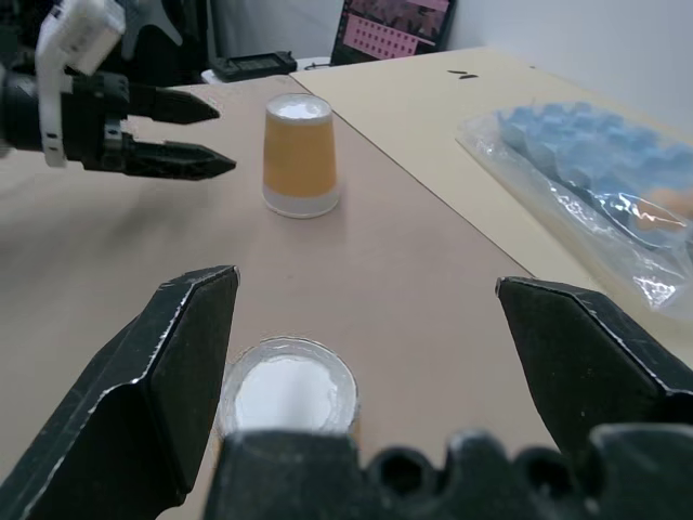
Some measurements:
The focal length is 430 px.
Looking through the camera, the spot at pixel (489, 194) is about 42.0 centimeters away.
Measured from the camera, the farther of the spot at pixel (566, 308) and the spot at pixel (172, 249) is the spot at pixel (172, 249).
Looking at the spot at pixel (465, 16) and the spot at pixel (535, 199), what sits nearer the lens is the spot at pixel (535, 199).
Looking through the camera, the spot at pixel (562, 262) is about 34.6 centimeters away.
